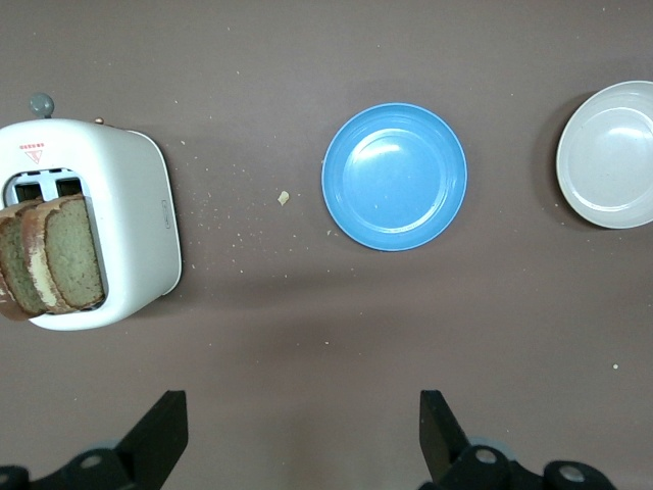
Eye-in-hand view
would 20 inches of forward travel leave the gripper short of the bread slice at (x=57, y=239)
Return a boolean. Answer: false
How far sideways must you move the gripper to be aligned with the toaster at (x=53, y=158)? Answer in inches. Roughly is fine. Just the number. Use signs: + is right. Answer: -11
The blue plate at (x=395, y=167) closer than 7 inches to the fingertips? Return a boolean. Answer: false
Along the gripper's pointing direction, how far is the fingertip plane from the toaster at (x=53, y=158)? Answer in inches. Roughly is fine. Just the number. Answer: 9
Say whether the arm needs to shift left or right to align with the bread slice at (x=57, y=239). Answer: left
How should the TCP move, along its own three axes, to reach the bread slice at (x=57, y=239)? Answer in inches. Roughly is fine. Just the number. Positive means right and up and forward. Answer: -9, 2, 8
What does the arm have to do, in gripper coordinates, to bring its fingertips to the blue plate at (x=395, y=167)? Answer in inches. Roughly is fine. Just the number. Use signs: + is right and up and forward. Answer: 4, 6, 16
